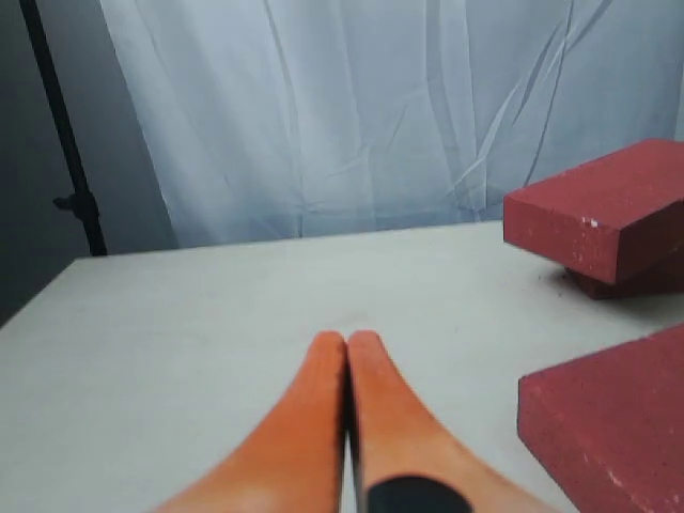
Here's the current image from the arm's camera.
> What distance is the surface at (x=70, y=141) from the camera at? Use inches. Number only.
28.1
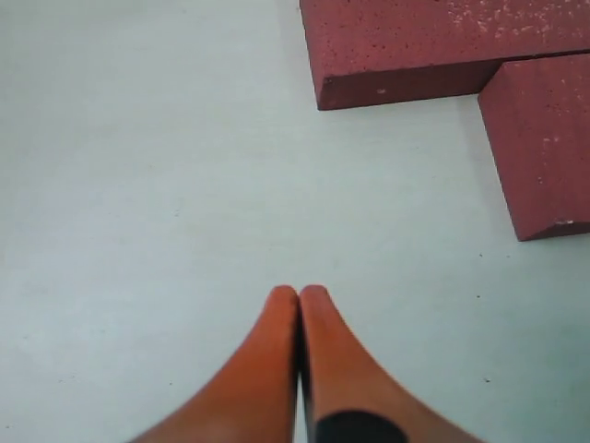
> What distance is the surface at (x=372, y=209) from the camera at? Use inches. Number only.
13.3
